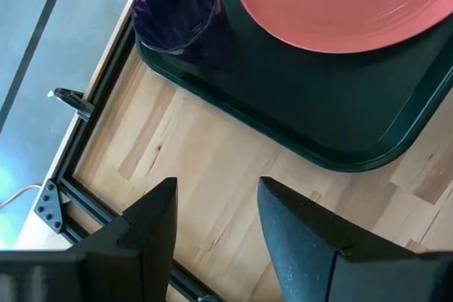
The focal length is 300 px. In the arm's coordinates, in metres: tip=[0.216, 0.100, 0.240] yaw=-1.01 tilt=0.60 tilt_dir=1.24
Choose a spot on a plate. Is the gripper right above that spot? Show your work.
Plate: at (331, 13)
Where the gripper would land: (290, 177)
Error right in the picture ≈ 0.053 m
Error up in the picture ≈ 0.180 m
Picture right, in the arm's axes = (cos(yaw), sin(yaw)) = (cos(-1.01), sin(-1.01)) = (0.532, -0.847)
Picture up, in the arm's axes = (-sin(yaw), cos(yaw)) = (0.847, 0.532)
Move = error right * picture right + error up * picture up = 0.053 * (0.532, -0.847) + 0.180 * (0.847, 0.532) = (0.181, 0.051) m
Goal = tip + move = (0.216, 0.100) + (0.181, 0.051) = (0.397, 0.151) m
Length of the move = sqrt(0.181^2 + 0.051^2) = 0.188 m
Lined up (within 0.02 m)? 0.188 >= 0.02, so no
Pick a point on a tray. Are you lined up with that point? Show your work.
Tray: at (343, 106)
Where the gripper would land: (290, 177)
Error right in the picture ≈ 0.059 m
Error up in the picture ≈ 0.077 m
Picture right, in the arm's axes = (cos(yaw), sin(yaw)) = (cos(-1.01), sin(-1.01)) = (0.532, -0.847)
Picture up, in the arm's axes = (-sin(yaw), cos(yaw)) = (0.847, 0.532)
Move = error right * picture right + error up * picture up = 0.059 * (0.532, -0.847) + 0.077 * (0.847, 0.532) = (0.097, -0.009) m
Goal = tip + move = (0.216, 0.100) + (0.097, -0.009) = (0.313, 0.091) m
Length of the move = sqrt(0.097^2 + (-0.009)^2) = 0.097 m
Lined up (within 0.02 m)? 0.097 >= 0.02, so no
